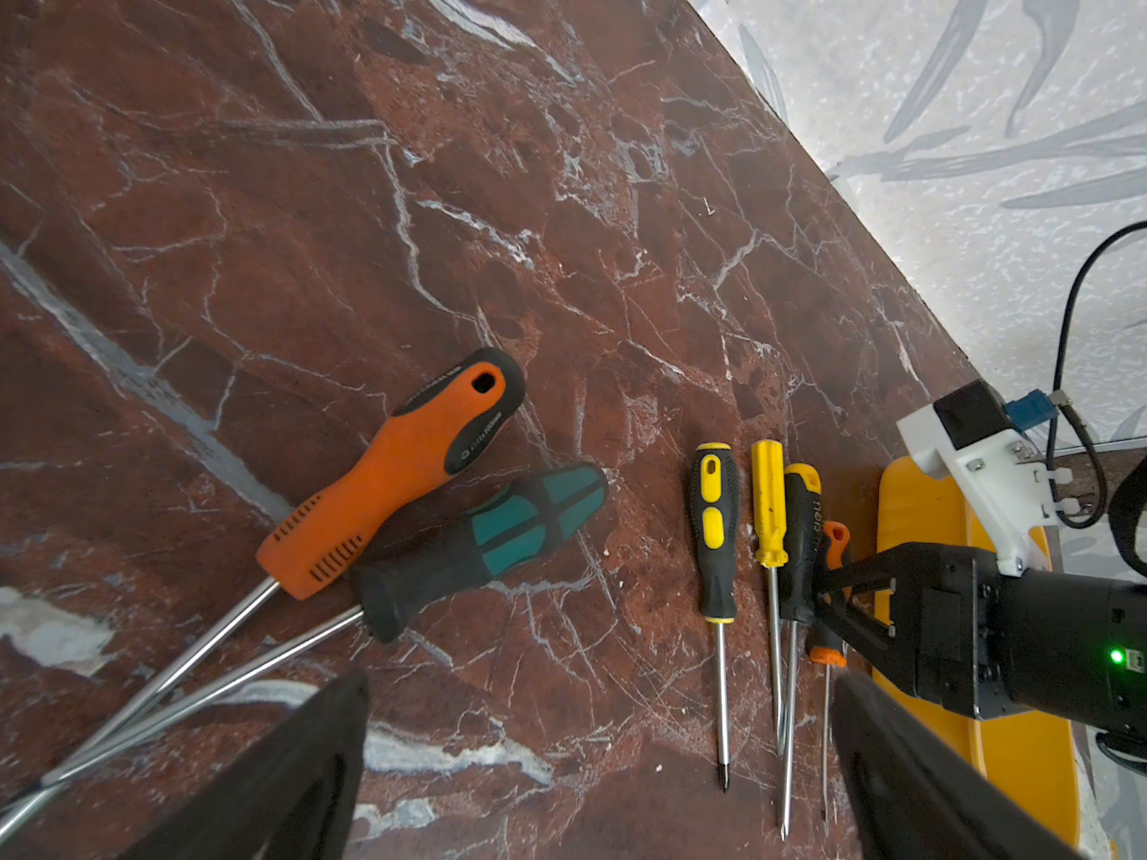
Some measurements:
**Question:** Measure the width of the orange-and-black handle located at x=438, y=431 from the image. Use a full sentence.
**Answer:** The estimated width of the orange-and-black handle located at x=438, y=431 is 2.2 centimetres.

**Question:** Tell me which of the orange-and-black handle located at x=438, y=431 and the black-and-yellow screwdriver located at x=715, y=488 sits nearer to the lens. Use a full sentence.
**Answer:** Comparing how far the orange-and-black handle located at x=438, y=431 and the black-and-yellow screwdriver located at x=715, y=488 are from the camera, the nearer is the orange-and-black handle.

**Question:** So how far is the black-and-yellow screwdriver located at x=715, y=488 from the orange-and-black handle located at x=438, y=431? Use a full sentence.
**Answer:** Going straight from the black-and-yellow screwdriver located at x=715, y=488 to the orange-and-black handle located at x=438, y=431 covers 14.2 centimetres.

